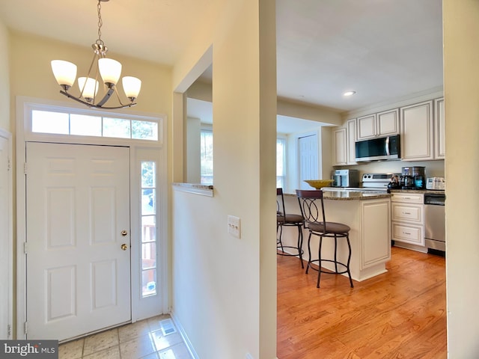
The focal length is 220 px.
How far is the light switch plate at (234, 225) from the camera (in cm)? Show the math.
Endpoints: (234, 216), (234, 236)
Physical size ≈ 12.3 cm
Size in pixels = 236 - 216 = 20 px
Distance = focal length × physical size / size in pixels = 220 × 12.3 / 20 = 135.3 cm
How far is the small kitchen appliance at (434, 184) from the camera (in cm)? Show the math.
Endpoints: (426, 183), (444, 183)
Physical size ≈ 31.3 cm
Size in pixels = 444 - 426 = 18 px
Distance = focal length × physical size / size in pixels = 220 × 31.3 / 18 = 382.6 cm
